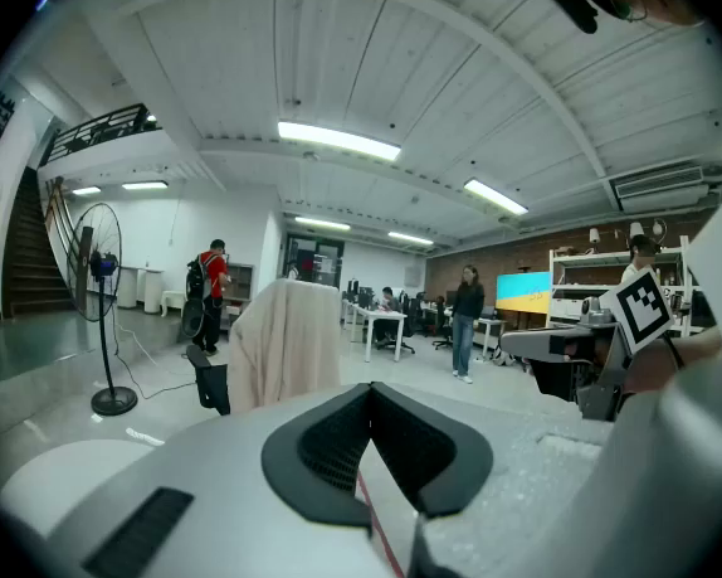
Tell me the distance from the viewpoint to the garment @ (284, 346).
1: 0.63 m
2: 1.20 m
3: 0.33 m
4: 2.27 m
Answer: 1
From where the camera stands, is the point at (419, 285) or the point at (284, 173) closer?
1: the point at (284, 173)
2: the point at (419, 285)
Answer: 1
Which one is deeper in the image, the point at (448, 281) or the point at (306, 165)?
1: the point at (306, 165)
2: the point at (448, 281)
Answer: 2
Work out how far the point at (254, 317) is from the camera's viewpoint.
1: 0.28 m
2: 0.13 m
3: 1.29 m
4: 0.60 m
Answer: 4
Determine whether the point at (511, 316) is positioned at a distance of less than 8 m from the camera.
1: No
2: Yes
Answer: 2
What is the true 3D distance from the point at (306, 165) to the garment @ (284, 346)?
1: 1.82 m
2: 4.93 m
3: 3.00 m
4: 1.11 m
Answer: 3
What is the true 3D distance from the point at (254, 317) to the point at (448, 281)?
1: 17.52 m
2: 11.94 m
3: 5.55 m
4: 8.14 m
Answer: 3
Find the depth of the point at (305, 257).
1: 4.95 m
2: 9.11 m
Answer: 1
